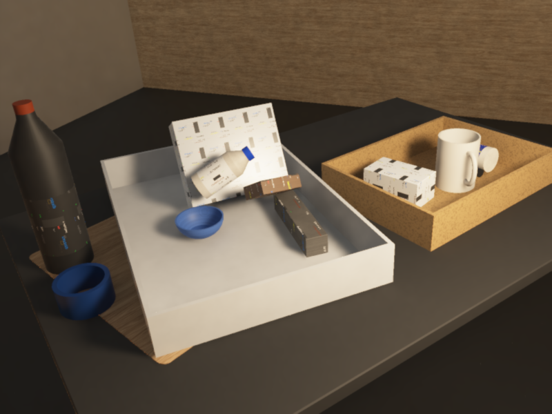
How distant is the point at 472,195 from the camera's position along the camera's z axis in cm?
99.6

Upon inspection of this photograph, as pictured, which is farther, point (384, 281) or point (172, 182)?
point (172, 182)

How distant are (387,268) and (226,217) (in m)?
0.378

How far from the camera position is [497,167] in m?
1.248

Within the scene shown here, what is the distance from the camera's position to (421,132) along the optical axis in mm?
1316

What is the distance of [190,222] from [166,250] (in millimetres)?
90

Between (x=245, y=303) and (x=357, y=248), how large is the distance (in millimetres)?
276

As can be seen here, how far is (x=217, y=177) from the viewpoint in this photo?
106.2 centimetres

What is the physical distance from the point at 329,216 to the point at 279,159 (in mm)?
184

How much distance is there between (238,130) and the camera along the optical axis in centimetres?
114.6

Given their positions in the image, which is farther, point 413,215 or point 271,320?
point 413,215

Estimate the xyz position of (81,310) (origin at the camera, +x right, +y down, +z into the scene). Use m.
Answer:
(-0.311, 0.164, 0.863)

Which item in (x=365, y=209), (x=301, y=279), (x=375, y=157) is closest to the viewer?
(x=301, y=279)

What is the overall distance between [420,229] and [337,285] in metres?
0.219

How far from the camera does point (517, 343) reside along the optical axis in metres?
1.782

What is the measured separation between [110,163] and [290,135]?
504mm

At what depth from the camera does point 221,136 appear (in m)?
1.134

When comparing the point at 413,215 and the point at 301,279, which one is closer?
the point at 301,279

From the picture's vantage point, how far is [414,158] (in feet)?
4.327

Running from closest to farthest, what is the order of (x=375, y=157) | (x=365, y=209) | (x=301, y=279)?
(x=301, y=279)
(x=365, y=209)
(x=375, y=157)

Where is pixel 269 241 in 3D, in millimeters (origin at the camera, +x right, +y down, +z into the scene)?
(-13, 65, 1035)

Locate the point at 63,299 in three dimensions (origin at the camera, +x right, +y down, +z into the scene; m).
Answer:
(-0.336, 0.146, 0.856)

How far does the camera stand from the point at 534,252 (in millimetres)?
956
